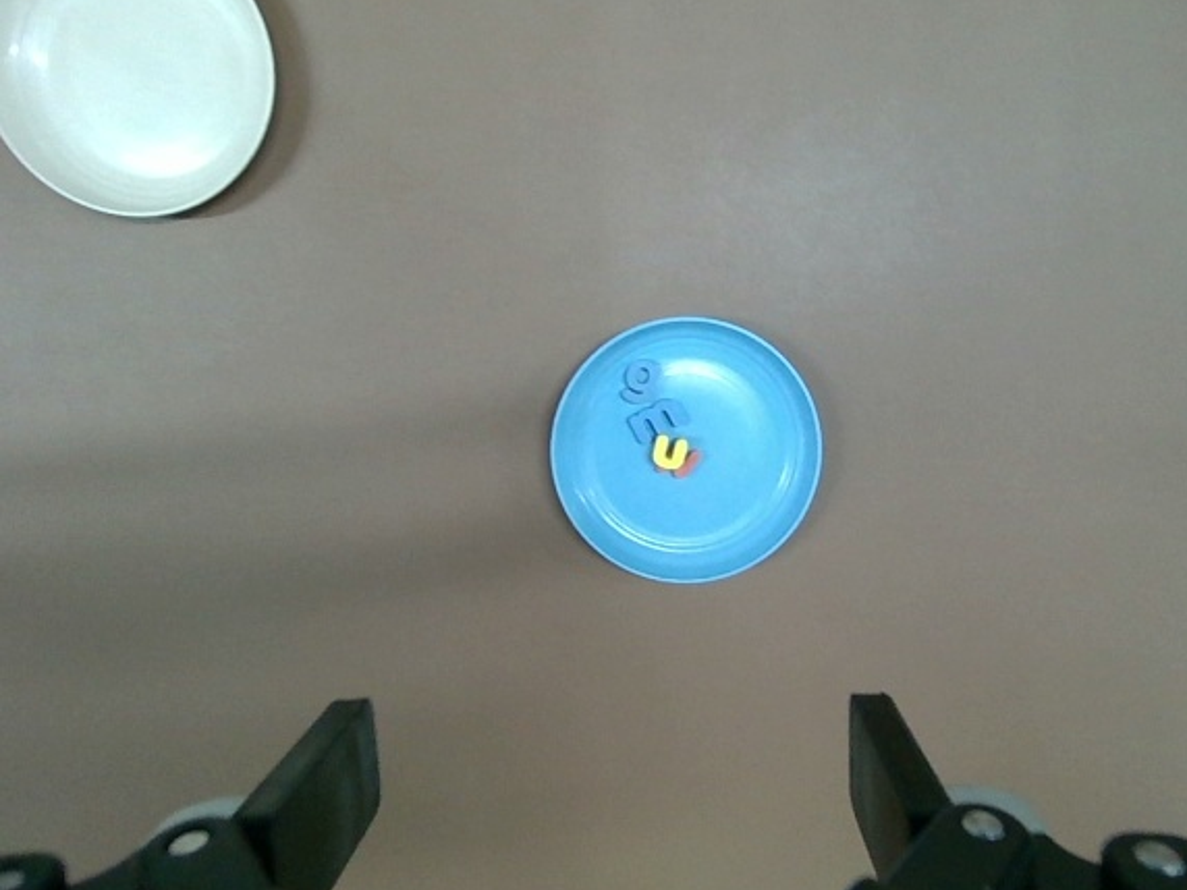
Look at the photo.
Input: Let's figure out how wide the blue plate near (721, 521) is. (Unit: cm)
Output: approx. 19.9 centimeters
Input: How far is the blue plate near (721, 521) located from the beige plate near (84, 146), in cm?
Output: approx. 53.3 centimeters
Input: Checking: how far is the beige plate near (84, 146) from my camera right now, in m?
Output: approx. 0.565 meters
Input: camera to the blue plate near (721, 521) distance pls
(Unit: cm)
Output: approx. 61.2 centimeters
